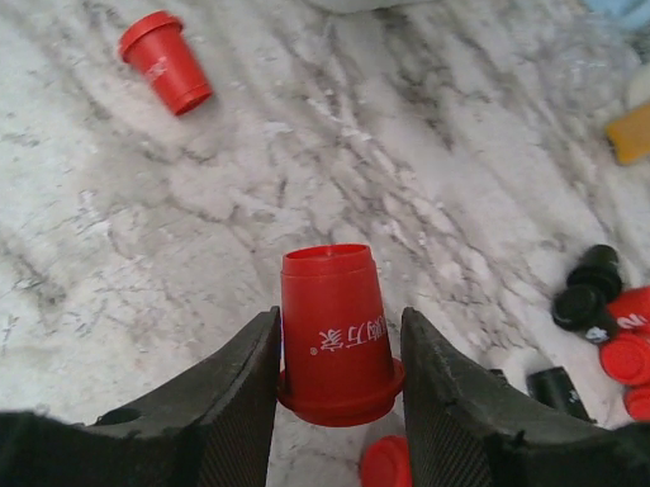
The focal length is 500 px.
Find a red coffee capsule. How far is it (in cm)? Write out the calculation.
Position in the image: (331, 329)
Endpoints: (340, 244), (340, 426)
Span in pixels = 426 - 244 = 182 px
True span ≈ 4.9 cm
Depth = focal length · true span / span in pixels = 500 · 4.9 / 182 = 13.5 cm
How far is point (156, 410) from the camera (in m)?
0.076
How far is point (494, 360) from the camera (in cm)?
32.3
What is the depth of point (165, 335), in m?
0.234
